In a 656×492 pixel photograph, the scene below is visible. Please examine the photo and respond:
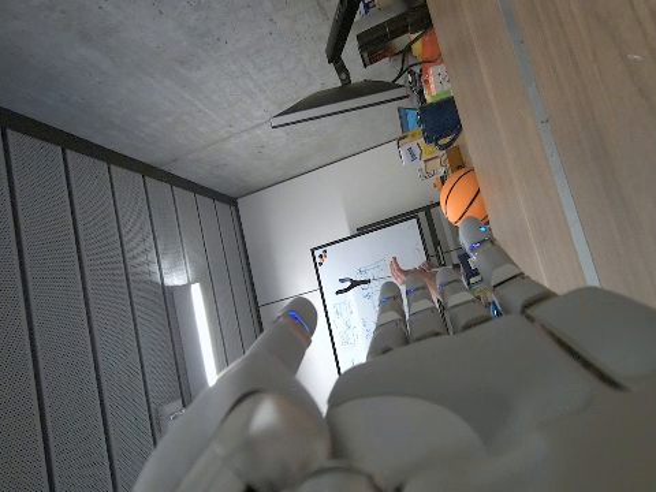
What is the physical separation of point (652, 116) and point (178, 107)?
5.760ft

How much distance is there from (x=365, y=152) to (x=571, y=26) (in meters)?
2.344

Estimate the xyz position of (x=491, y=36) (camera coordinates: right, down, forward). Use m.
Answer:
(0.163, -0.191, 0.293)

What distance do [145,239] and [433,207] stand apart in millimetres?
1750

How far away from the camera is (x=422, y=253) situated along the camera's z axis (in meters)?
1.918

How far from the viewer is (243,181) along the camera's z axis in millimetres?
2462

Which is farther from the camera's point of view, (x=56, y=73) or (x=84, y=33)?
(x=56, y=73)

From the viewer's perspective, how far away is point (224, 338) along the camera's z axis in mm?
2151

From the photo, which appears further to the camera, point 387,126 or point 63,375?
point 387,126

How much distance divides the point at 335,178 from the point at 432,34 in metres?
1.813

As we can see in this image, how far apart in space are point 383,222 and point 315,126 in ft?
2.649

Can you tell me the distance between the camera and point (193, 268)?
6.856 feet

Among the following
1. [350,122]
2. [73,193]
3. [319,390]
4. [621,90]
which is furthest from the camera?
[319,390]

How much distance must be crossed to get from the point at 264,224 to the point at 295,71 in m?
1.372

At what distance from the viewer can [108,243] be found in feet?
5.374

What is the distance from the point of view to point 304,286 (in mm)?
2488

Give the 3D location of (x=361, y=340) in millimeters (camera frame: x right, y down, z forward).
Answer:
(234, 591, 2002)

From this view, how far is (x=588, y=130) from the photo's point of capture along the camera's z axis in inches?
6.94

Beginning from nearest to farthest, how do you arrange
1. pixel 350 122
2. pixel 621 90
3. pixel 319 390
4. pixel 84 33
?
pixel 621 90 < pixel 84 33 < pixel 350 122 < pixel 319 390

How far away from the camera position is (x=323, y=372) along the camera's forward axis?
2.312m

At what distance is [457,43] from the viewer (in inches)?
16.43

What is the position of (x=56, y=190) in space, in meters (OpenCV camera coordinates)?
(-1.185, -0.219, 1.504)

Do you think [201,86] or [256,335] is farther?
[256,335]
